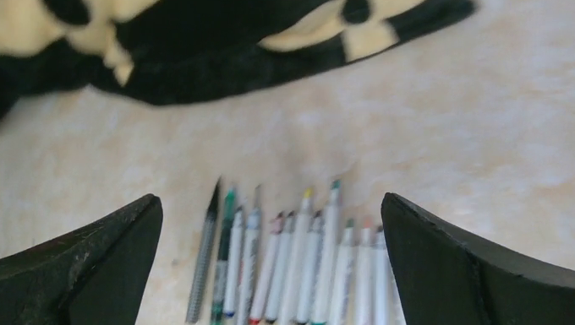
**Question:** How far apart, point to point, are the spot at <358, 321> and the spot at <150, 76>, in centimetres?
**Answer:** 25.2 cm

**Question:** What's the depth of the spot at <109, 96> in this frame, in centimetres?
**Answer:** 35.2 cm

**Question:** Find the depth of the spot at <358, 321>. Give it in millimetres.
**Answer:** 265 mm

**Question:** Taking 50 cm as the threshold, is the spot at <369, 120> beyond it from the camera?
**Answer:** No

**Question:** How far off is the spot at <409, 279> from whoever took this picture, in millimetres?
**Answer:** 120 mm

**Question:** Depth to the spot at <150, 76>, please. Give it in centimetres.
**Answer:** 30.3 cm

